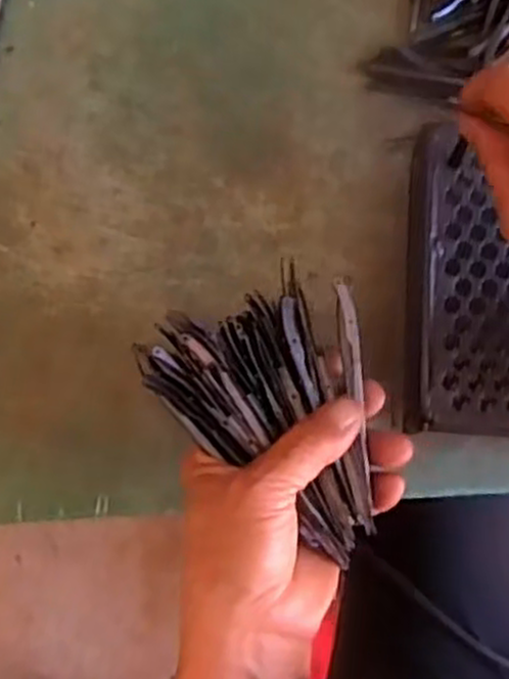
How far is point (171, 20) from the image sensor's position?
18.73 inches

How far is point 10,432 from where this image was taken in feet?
1.50

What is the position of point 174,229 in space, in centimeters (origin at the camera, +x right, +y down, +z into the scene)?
(-4.7, -6.5, 45.8)

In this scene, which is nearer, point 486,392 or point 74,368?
point 486,392

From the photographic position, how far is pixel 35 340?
45.9 cm

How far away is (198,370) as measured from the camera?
0.33 meters

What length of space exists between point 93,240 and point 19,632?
0.70 m

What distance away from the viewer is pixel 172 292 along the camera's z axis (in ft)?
1.48

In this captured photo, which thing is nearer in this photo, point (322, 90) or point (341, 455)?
point (341, 455)

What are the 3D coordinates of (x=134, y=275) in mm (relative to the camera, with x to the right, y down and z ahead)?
(-69, -38, 460)

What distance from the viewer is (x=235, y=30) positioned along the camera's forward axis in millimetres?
472

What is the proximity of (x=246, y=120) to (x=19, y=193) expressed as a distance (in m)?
0.14

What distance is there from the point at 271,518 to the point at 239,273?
0.19 meters

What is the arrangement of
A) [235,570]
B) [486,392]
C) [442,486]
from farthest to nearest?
1. [442,486]
2. [486,392]
3. [235,570]

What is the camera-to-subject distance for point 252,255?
0.45 meters

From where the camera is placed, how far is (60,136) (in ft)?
1.56

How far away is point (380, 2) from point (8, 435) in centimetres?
34.0

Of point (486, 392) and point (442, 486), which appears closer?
point (486, 392)

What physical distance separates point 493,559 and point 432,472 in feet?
0.26

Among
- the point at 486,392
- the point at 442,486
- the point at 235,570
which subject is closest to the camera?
the point at 235,570

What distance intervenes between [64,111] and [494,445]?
0.32 meters

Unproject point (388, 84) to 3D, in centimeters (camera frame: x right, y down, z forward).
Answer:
(8.1, -15.4, 45.3)

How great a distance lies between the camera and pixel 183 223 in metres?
0.46
